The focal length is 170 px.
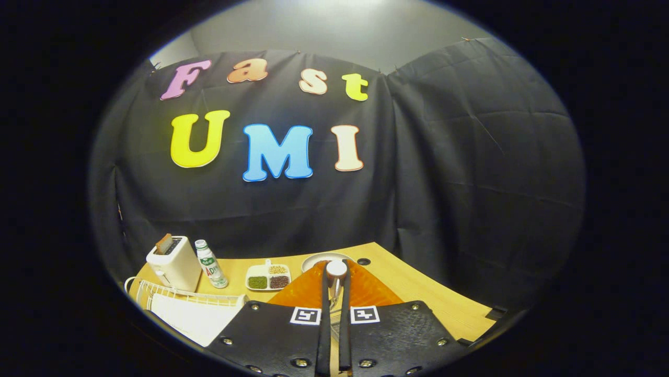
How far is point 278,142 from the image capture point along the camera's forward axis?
2.445 ft

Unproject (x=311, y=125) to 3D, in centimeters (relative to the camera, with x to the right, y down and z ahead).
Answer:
(-14.6, -41.7, 81.5)

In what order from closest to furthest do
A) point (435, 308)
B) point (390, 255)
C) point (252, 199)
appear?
1. point (435, 308)
2. point (390, 255)
3. point (252, 199)

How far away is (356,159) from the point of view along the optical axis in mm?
932

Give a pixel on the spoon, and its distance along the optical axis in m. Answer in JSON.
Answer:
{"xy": [336, 277], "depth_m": 0.110}

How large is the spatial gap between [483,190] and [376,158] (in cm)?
63.6

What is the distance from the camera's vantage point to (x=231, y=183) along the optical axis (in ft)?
2.140

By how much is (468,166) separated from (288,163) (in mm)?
870

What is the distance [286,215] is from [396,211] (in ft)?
2.231

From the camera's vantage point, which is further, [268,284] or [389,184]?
[389,184]

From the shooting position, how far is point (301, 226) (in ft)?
2.697

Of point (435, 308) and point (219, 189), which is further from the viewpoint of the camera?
point (219, 189)

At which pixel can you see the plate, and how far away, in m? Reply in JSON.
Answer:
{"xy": [320, 258], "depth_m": 0.588}

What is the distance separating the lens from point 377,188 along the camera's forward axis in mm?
995

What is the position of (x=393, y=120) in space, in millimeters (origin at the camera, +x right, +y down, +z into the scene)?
(360, -573, 1007)

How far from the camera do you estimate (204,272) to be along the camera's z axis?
31.3 centimetres

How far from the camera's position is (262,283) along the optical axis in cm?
41.7

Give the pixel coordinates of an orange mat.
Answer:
(366, 288)

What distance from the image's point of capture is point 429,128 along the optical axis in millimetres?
808

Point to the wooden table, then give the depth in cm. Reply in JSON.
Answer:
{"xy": [418, 292], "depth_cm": 36.3}

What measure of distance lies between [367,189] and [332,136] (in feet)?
1.264
